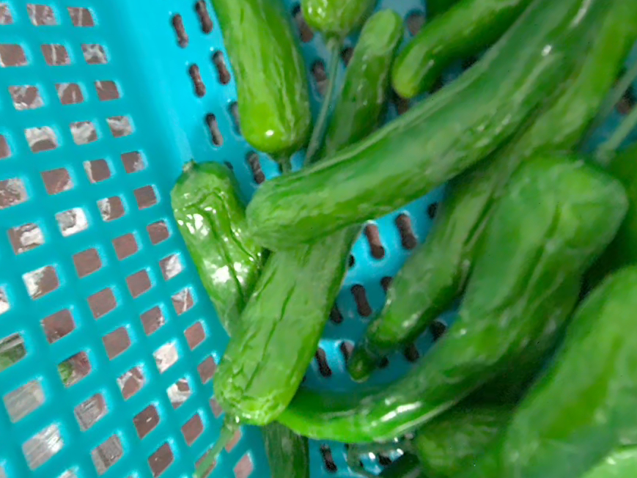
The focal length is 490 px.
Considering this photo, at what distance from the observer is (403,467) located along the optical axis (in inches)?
5.45

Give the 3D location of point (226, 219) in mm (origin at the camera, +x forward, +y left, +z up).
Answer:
(139, 27, 5)

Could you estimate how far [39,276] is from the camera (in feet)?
0.358

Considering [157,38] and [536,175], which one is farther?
[157,38]

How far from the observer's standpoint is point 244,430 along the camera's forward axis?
157 millimetres

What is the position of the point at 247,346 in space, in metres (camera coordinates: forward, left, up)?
(0.133, 0.020, -0.027)

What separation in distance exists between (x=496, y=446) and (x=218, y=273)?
0.081 m

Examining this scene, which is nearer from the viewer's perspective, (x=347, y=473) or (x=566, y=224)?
(x=566, y=224)

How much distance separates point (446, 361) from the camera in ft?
0.359

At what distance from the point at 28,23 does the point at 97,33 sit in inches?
0.91

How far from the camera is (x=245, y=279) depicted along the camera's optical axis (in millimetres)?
145

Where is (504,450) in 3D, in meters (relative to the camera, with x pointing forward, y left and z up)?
(0.096, -0.032, -0.035)

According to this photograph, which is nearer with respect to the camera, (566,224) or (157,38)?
(566,224)

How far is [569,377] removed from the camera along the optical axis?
8.9 centimetres

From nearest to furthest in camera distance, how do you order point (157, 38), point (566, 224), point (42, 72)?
point (566, 224), point (42, 72), point (157, 38)

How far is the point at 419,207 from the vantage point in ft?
0.461

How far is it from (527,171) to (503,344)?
0.102 ft

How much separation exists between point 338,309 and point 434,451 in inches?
1.88

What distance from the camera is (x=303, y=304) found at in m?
0.133

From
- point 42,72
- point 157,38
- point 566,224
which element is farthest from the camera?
point 157,38

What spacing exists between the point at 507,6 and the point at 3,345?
0.130 metres

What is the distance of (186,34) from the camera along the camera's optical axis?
0.486 ft

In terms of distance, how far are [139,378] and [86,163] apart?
2.30 inches
